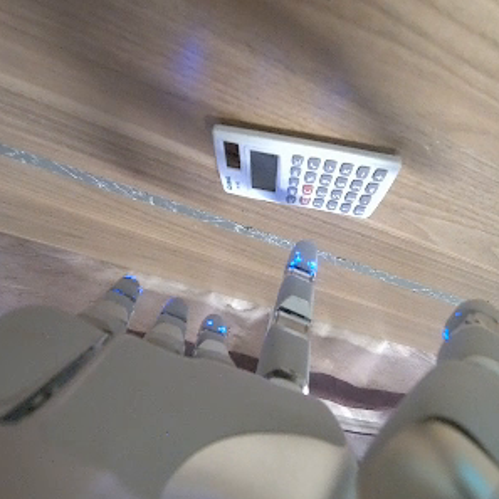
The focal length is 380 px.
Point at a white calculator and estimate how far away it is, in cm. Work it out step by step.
Position in the image: (281, 168)
Endpoints: (217, 157), (388, 188)
Size in pixels = sqrt((388 - 217)**2 + (188 - 157)**2) = 174 px
Actual size ~ 8.5 cm
Depth = focal length * actual size / size in pixels = 380 * 8.5 / 174 = 18.6 cm
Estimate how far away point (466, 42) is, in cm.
11.5
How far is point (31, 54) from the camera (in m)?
0.16
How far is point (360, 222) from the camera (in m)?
0.24
